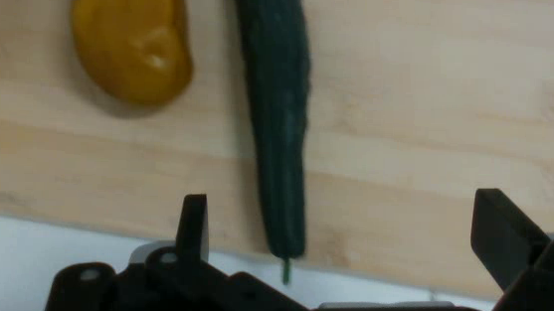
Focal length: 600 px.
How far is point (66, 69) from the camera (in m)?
0.326
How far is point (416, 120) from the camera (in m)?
0.322
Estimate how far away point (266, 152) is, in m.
0.283
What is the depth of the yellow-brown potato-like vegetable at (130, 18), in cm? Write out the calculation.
Actual size ≈ 5.6 cm
Endpoints: (73, 25), (185, 12)
Size in pixels = sqrt((185 - 73)^2 + (25 - 12)^2) = 113 px
Distance from the camera = focal length * actual size / size in pixels = 600 * 5.6 / 113 = 29.7 cm
